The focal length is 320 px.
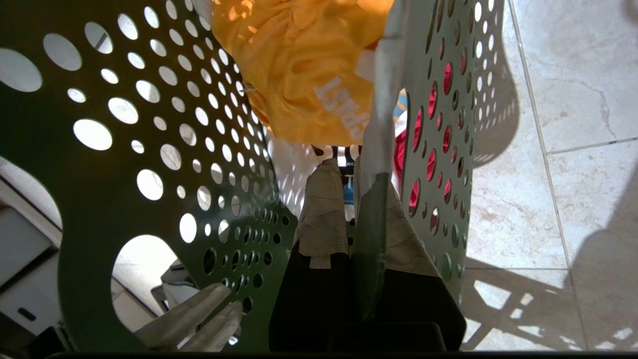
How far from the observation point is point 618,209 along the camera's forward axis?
35.0cm

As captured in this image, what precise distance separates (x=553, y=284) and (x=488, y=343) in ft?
0.672

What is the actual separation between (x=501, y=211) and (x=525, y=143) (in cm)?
10.3

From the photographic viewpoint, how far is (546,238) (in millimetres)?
409

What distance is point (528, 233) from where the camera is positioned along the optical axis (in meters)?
0.415

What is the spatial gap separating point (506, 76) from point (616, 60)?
0.083 m

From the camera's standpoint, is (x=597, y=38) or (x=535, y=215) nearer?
(x=597, y=38)

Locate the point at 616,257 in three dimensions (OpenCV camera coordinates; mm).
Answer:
(364, 93, 385)

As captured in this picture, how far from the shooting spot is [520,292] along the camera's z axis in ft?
1.585

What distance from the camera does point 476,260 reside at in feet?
1.581

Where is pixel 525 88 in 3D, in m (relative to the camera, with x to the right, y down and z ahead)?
(0.208, -0.093, 0.318)

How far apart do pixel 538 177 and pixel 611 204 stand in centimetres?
7.9

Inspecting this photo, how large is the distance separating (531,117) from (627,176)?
114 millimetres

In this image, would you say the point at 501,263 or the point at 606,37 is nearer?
the point at 606,37

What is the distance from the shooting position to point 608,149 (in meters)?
0.319

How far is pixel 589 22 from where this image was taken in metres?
0.268

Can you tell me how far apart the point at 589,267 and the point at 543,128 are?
0.216 meters

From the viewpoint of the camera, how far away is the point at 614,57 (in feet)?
0.901

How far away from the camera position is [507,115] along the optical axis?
1.119 feet

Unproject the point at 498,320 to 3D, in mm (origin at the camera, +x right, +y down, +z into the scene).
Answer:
(306, 237, 538)

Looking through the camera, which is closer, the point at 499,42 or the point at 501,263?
the point at 499,42
